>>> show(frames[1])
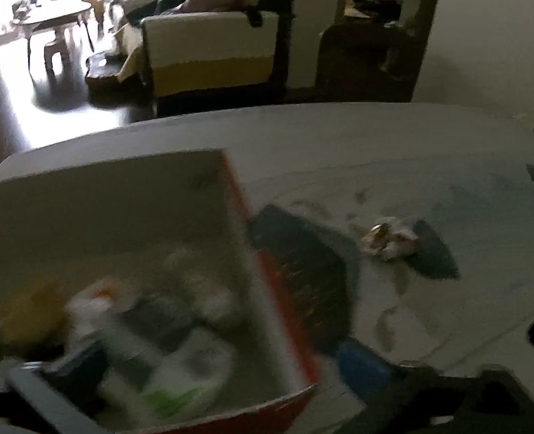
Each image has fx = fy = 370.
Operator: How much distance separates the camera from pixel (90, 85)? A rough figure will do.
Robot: 7 feet
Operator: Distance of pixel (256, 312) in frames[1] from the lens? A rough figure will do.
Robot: 1 foot
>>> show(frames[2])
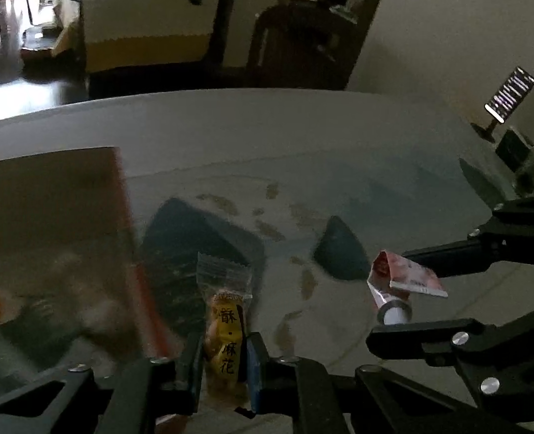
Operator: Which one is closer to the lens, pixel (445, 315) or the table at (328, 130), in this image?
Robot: pixel (445, 315)
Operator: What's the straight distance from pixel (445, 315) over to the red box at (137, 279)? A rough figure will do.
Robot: 1 foot
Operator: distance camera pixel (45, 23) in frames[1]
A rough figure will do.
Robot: 8 feet
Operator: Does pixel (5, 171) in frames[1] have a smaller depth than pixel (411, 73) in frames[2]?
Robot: yes
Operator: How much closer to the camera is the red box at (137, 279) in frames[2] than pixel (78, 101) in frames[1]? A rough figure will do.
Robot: 7 feet
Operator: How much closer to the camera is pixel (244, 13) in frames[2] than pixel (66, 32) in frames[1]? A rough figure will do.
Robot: 5 feet
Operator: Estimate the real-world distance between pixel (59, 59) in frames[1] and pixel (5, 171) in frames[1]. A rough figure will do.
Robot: 10 feet
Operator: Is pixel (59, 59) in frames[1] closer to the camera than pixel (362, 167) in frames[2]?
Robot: no
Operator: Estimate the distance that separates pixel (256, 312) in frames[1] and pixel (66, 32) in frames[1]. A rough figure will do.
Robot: 15 feet
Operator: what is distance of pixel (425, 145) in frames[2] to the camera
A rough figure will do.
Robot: 2 feet
